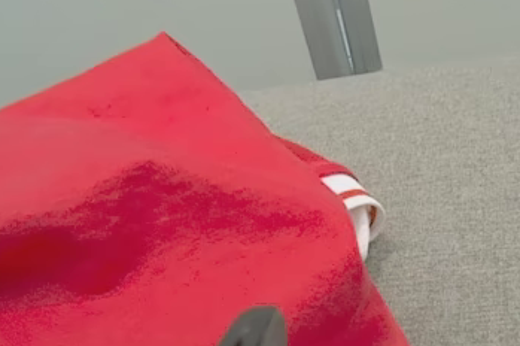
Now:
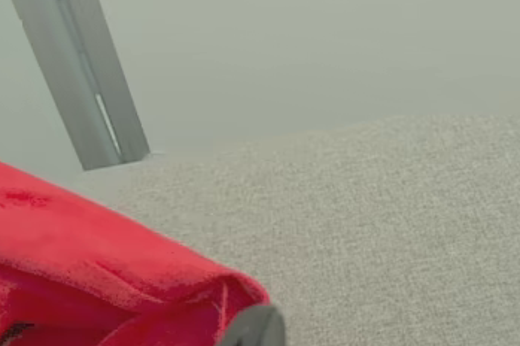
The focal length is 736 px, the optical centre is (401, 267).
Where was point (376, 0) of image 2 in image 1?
out of view
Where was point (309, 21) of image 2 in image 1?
out of view
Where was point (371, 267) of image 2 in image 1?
out of view
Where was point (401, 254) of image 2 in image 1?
out of view
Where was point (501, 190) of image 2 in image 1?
out of view
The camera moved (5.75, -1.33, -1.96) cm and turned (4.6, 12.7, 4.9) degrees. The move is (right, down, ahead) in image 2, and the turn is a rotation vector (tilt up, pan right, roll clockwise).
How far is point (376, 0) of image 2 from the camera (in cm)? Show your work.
Same point in image 1: out of view, so can't triangulate
Depth ≈ 68.2 cm
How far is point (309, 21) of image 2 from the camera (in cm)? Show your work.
Same point in image 1: out of view, so can't triangulate
Depth ≈ 68.4 cm
